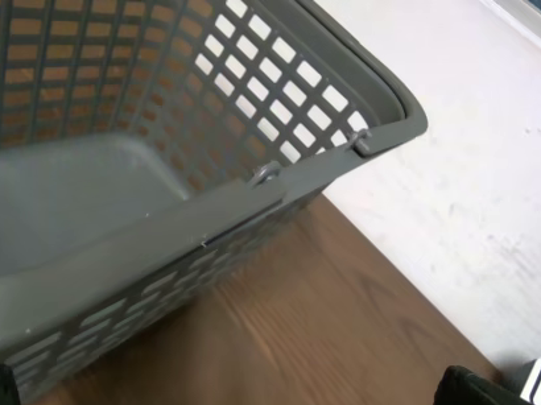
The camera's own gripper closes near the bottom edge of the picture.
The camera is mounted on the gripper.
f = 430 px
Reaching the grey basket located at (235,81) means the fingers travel 1 cm right, 2 cm up and 39 cm forward.
